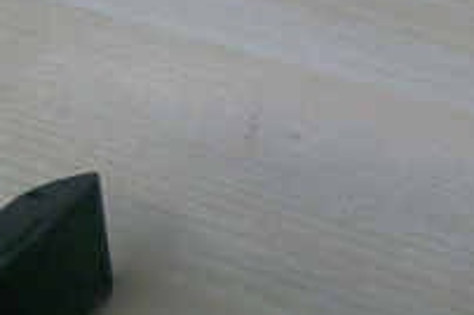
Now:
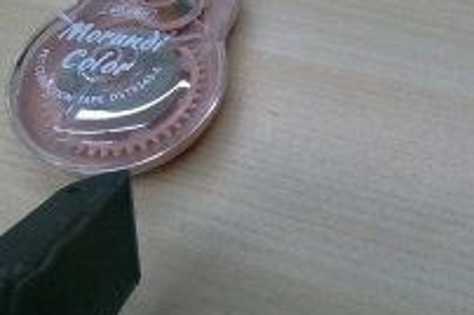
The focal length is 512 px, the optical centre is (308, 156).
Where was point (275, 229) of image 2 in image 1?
[296, 275]
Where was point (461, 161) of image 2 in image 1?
out of view
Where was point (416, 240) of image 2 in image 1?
[455, 293]
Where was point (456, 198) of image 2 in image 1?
out of view
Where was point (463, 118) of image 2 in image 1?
out of view
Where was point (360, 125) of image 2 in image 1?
[390, 154]
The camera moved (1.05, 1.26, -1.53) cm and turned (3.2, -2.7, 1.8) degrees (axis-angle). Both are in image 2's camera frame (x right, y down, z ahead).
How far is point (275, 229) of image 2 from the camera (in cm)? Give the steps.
Match in image 1: (296, 275)
Lens distortion: small
With the camera's turn undone = (296, 275) rotated by (-3.2, 2.7, -1.8) degrees = (324, 306)
Disparity in y = 306 - 229 = 77 px
Pixels from centre = 306 - 156 = 150 px
Depth = (focal length · move down - pixels from centre · move ahead) / disparity = (512 · 1.26 - 150 · (-1.53)) / 77 = (645.12 - (-229.5)) / 77 = 874.62 / 77 = 11.4 cm
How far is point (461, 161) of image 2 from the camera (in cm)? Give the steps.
Match in image 1: out of view, so can't triangulate
Depth by eye ≈ 11.9 cm
